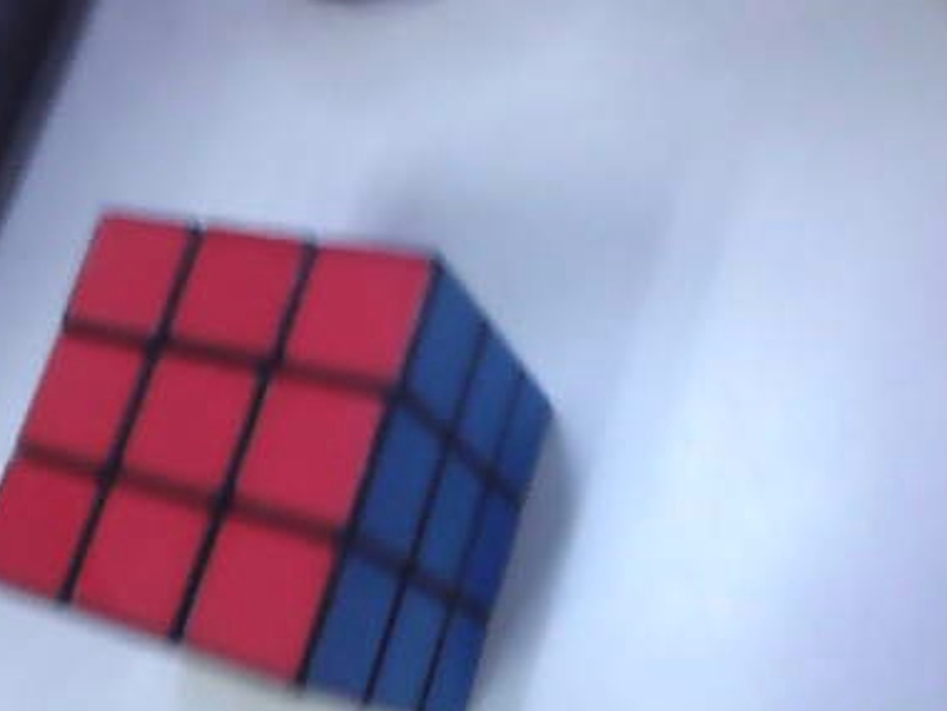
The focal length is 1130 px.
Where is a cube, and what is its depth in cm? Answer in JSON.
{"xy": [280, 440], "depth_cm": 14.4}
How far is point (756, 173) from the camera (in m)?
0.19
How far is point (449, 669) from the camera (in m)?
0.17
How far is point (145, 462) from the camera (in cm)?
15.2
